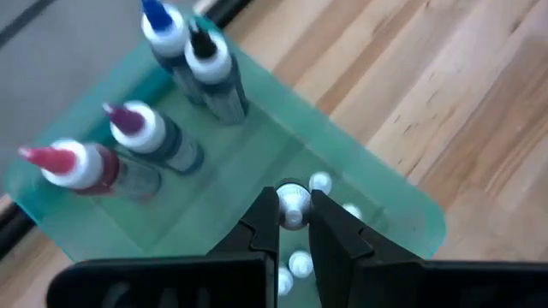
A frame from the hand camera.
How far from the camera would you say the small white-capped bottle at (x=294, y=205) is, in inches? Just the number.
4
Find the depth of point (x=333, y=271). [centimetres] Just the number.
7
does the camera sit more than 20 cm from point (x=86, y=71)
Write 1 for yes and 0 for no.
1
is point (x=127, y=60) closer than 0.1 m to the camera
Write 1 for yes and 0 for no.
0
